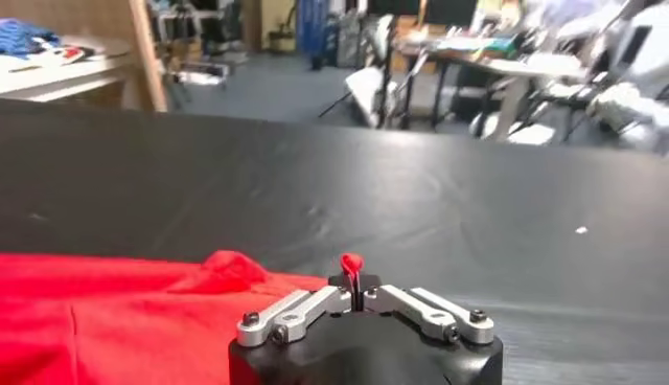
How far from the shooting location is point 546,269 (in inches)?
10.06

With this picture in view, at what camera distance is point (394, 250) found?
0.871 feet

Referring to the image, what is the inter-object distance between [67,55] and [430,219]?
1003 mm

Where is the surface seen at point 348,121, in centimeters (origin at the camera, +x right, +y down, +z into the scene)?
(11.6, -71.4, 323.9)

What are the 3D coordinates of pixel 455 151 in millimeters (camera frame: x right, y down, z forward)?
(158, -62, 456)

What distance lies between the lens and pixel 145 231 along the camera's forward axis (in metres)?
0.267

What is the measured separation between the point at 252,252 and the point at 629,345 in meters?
0.244

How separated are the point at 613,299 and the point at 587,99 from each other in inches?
49.68

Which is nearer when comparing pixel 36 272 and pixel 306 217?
pixel 36 272

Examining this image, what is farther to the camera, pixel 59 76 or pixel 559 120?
pixel 559 120

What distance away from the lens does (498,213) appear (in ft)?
1.056

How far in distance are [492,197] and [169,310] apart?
306 mm

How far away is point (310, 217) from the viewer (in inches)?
11.81

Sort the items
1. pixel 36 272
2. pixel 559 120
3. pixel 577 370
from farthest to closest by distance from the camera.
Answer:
pixel 559 120 > pixel 36 272 > pixel 577 370

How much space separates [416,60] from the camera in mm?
1964

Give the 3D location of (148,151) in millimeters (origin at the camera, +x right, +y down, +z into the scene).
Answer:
(-219, -55, 400)

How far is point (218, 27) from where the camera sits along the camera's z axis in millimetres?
5504

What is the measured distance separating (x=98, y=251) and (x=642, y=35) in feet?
6.198

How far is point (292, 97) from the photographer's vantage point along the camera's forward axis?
3.971 metres

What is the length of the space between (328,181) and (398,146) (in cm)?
14.1

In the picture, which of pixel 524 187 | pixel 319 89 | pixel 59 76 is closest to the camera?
pixel 524 187

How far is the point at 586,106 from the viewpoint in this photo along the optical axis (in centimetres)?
120.8

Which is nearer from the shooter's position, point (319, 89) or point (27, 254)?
point (27, 254)
